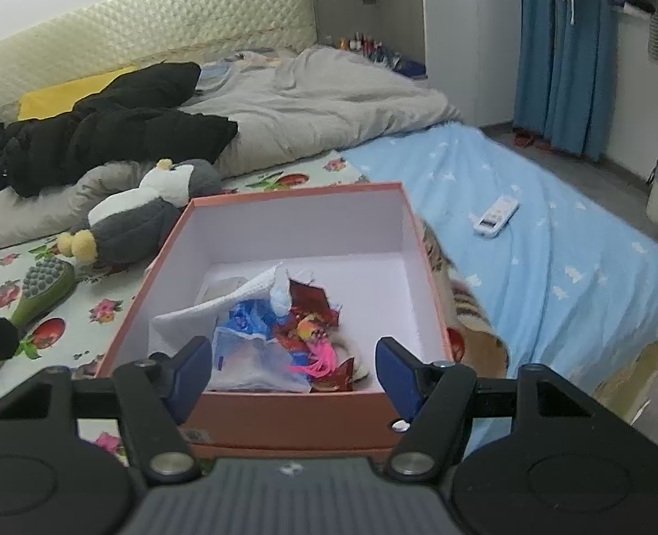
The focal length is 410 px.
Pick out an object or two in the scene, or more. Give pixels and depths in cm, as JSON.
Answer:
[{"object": "salmon-pink cardboard box", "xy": [287, 422], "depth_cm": 31.1}, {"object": "green long-handled massage brush", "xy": [44, 287], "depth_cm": 56.5}, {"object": "remote", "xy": [497, 215], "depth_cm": 66.6}, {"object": "grey duvet", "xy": [326, 99], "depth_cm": 106.2}, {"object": "grey-and-white penguin plush", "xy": [144, 221], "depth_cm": 61.2}]

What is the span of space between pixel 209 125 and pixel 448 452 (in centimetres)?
82.8

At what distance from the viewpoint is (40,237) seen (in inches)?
29.72

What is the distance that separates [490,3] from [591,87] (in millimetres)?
720

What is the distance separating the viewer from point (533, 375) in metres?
0.09

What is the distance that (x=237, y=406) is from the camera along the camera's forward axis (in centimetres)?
30.1

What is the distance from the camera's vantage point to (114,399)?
0.277 feet

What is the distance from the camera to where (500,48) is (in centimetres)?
199.9

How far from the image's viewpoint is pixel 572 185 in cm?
187.5

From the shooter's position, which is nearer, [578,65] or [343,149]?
[343,149]

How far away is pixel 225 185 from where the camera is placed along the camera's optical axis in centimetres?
85.6

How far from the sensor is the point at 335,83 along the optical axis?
119.1 centimetres

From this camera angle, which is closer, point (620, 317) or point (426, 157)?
point (620, 317)

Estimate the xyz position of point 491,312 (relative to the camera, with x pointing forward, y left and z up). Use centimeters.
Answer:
(49.8, -21.0, -5.8)

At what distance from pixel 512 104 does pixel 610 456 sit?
106.07 inches

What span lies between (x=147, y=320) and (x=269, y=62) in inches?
46.00

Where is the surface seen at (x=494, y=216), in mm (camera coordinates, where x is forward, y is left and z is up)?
(665, -286, 86)

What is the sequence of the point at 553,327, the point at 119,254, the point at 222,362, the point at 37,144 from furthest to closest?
the point at 37,144, the point at 119,254, the point at 553,327, the point at 222,362
